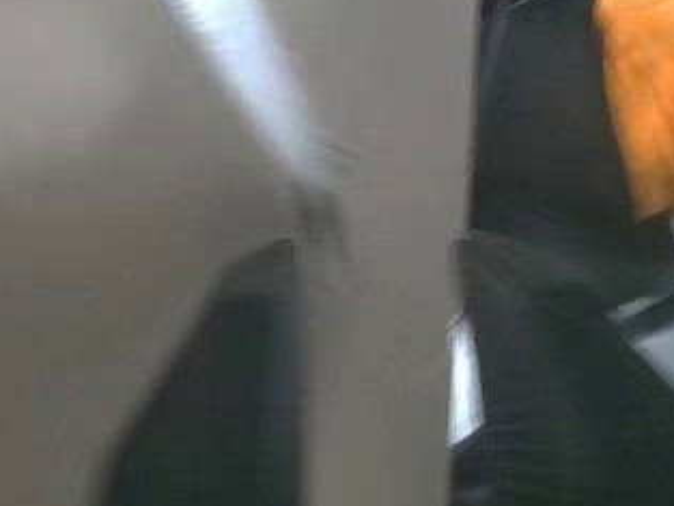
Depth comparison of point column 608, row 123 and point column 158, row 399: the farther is point column 608, row 123.
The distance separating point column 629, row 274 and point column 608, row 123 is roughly 16.6 centimeters.
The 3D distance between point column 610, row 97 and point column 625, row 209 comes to 13.4 centimeters.
